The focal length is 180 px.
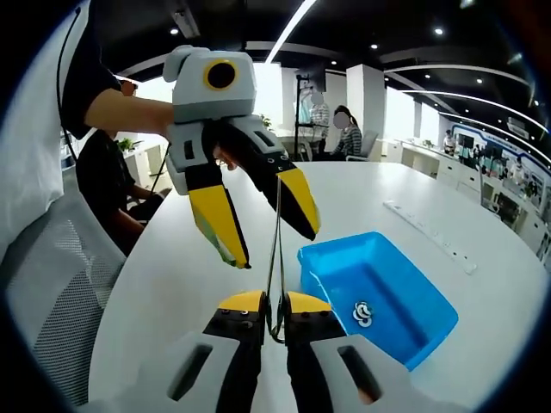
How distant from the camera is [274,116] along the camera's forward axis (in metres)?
3.880

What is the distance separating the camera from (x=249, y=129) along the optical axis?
0.478ft

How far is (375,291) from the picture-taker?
0.622 feet

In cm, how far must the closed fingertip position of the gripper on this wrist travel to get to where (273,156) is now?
10.3

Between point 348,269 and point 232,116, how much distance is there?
8.98 inches

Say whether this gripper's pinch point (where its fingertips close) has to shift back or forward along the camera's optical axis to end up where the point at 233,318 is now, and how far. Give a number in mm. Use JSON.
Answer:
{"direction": "back", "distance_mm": 52}

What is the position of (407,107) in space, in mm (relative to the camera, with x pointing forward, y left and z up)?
(3746, -3937, 3110)

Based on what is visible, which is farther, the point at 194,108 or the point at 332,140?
the point at 332,140

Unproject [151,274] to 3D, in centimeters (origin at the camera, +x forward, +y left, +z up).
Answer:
(21.0, 18.4, -9.5)

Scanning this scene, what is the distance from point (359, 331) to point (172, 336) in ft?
0.646

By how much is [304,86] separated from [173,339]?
2.153m

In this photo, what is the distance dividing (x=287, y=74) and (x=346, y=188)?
438.2 cm

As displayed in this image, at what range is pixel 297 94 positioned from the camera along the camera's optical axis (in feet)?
5.483

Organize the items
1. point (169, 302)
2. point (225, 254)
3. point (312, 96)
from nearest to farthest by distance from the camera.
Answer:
point (225, 254) < point (169, 302) < point (312, 96)

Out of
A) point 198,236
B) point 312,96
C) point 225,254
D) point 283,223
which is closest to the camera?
point 225,254

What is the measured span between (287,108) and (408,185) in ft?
13.199

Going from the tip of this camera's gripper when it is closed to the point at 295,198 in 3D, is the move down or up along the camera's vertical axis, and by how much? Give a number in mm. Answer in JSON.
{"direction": "up", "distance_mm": 69}

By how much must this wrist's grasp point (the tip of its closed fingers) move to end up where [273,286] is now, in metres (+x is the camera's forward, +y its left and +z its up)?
(0.084, 0.008, -0.032)

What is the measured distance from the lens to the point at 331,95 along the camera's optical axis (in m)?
3.776

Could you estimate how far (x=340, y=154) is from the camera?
82.46 inches

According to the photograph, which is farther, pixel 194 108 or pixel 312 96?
pixel 312 96

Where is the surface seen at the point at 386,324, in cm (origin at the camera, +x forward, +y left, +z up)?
(14.4, -12.2, -12.6)

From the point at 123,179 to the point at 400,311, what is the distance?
1.065 metres

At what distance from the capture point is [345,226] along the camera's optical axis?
0.327 m

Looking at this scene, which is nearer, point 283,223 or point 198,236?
point 198,236

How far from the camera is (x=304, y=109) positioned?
1744 millimetres

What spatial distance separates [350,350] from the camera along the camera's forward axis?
0.048 meters
